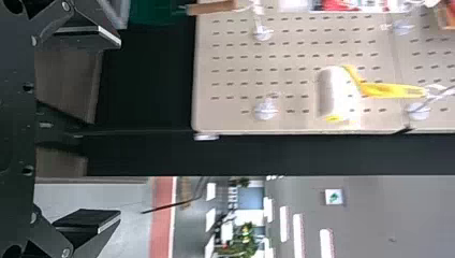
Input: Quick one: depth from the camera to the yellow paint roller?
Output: The distance from the camera to the yellow paint roller is 13.7 inches.
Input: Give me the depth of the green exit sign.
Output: From the viewpoint of this photo, the green exit sign is 148.1 inches away.
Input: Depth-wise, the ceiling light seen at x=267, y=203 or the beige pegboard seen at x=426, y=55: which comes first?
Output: Between the ceiling light seen at x=267, y=203 and the beige pegboard seen at x=426, y=55, the lens is nearest to the beige pegboard.
